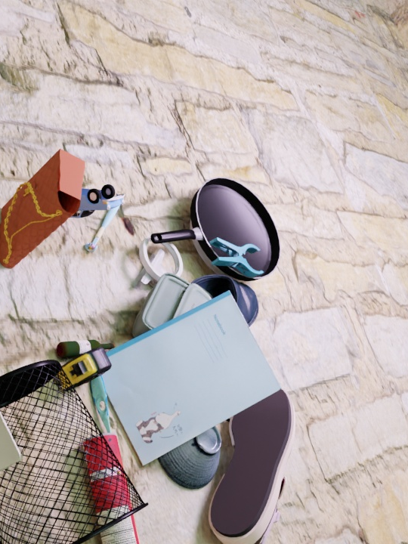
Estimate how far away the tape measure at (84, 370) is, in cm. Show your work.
Edges: (60, 379), (108, 357)
True size across the line of sight ≈ 7.8 cm
Size in the image = sqrt((108 - 60)^2 + (379 - 357)^2) = 53 px
Focal length ≈ 690 px
Distance from the camera = focal length * true size / size in the image = 690 * 7.8 / 53 = 101.5 cm
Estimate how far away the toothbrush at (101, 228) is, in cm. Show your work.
Edges: (116, 206), (87, 251)
True size across the line of sight ≈ 9.4 cm
Size in the image = sqrt((116 - 87)^2 + (251 - 206)^2) = 54 px
Distance from the camera = focal length * true size / size in the image = 690 * 9.4 / 54 = 120.1 cm
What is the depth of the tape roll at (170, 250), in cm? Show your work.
Edges: (139, 259), (182, 259)
True size across the line of sight ≈ 7.7 cm
Size in the image = 182 - 139 = 43 px
Distance from the camera = focal length * true size / size in the image = 690 * 7.7 / 43 = 123.6 cm
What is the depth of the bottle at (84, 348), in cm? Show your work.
Edges: (55, 350), (114, 347)
True size across the line of sight ≈ 9.0 cm
Size in the image = sqrt((114 - 55)^2 + (350 - 347)^2) = 59 px
Distance from the camera = focal length * true size / size in the image = 690 * 9.0 / 59 = 105.3 cm
